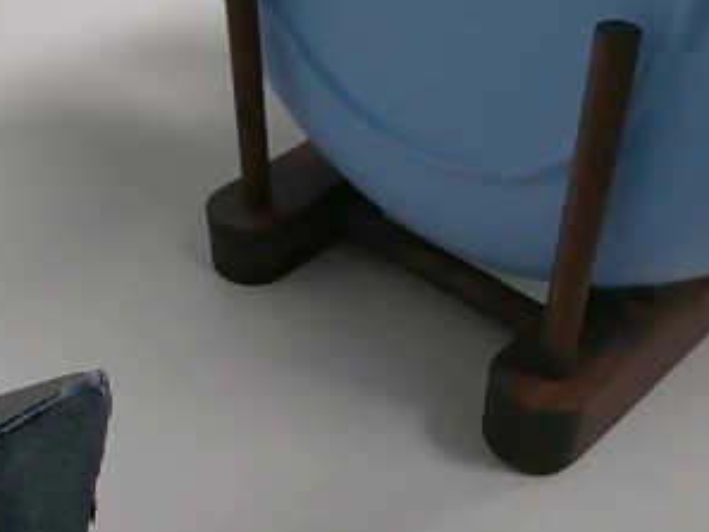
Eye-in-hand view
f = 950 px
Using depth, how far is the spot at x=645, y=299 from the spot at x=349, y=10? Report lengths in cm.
9.2 cm
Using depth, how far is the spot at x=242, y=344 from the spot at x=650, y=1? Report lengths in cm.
12.5 cm
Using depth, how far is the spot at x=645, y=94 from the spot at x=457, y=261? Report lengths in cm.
8.7 cm
